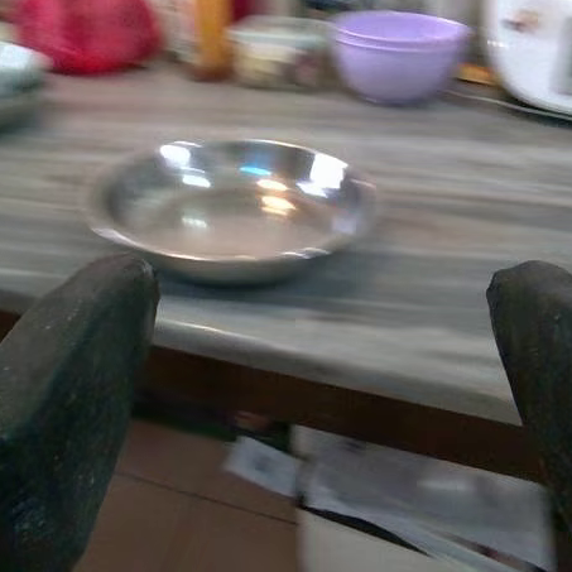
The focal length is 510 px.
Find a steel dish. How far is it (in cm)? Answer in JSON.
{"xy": [230, 207], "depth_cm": 30.4}
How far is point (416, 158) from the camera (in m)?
0.409
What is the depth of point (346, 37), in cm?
50.6
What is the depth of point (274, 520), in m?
0.891
